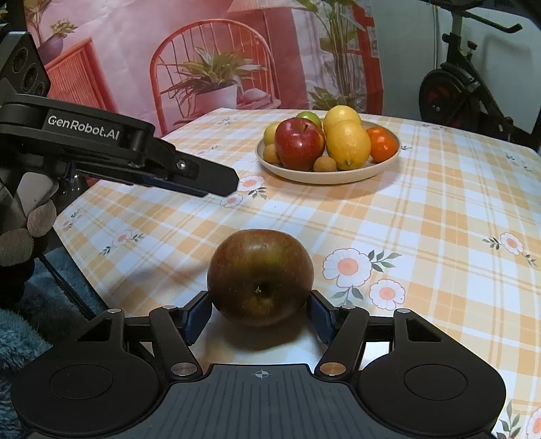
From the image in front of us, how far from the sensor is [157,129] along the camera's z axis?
71.9 centimetres

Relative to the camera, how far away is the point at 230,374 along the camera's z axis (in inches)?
2.18

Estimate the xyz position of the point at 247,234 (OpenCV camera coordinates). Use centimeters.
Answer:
(-0.6, -0.1, 12.8)

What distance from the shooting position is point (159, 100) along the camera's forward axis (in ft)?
2.165

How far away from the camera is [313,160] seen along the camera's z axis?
0.876 ft

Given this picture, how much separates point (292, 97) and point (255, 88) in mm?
145

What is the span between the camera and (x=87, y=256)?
0.274 m

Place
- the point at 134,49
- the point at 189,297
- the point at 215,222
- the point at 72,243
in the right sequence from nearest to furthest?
the point at 189,297, the point at 215,222, the point at 72,243, the point at 134,49

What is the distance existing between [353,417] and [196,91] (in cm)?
84.3

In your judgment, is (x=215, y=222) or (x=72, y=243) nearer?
(x=215, y=222)

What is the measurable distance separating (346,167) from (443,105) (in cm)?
124.0

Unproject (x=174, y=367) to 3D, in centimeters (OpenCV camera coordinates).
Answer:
(-2.2, 3.4, 5.6)

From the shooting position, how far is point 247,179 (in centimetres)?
31.9

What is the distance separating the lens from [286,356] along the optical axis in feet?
0.473

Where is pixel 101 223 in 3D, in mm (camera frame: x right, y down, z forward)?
(-239, -19, 330)

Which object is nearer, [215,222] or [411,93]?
[215,222]

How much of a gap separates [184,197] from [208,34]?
0.624 m

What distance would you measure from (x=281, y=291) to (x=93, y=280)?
23.1 cm

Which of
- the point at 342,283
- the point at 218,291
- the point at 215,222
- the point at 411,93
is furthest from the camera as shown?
the point at 411,93

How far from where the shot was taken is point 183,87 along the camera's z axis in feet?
2.176

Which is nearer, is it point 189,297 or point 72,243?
point 189,297

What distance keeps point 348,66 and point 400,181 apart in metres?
0.817

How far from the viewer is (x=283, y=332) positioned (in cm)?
15.7
